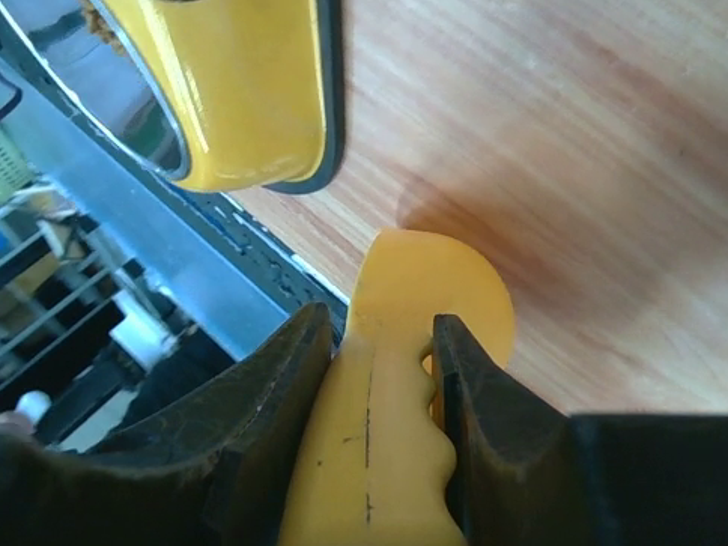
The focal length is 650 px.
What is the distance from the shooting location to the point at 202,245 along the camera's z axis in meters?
0.567

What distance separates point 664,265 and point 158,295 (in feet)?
3.133

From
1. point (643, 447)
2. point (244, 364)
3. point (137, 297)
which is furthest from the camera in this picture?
point (137, 297)

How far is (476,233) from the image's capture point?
23.0cm

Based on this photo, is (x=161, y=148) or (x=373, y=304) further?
(x=161, y=148)

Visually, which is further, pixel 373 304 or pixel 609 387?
pixel 609 387

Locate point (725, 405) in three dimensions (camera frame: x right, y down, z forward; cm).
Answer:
(11.3, 4.1, 19.5)

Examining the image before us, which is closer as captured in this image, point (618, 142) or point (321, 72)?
point (618, 142)

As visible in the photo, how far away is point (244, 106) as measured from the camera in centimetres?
22.6

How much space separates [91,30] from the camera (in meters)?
0.299

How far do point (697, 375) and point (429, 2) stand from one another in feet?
0.448

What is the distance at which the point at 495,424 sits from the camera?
0.081 m

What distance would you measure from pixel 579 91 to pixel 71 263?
13.249ft

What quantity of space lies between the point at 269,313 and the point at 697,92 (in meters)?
0.472

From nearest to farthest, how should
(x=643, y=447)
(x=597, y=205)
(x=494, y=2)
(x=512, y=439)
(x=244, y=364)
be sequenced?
1. (x=643, y=447)
2. (x=512, y=439)
3. (x=244, y=364)
4. (x=494, y=2)
5. (x=597, y=205)

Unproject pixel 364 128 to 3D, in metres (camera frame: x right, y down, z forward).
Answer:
(0.001, -0.053, 0.235)

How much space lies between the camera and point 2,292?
150.66 inches

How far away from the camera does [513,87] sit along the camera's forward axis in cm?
16.4

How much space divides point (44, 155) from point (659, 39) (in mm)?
935

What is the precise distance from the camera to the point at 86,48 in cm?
30.9

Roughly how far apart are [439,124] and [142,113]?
174 millimetres

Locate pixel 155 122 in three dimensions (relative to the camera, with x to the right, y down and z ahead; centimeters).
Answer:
(-9.8, -7.1, 30.8)

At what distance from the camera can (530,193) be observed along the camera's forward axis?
0.628 feet
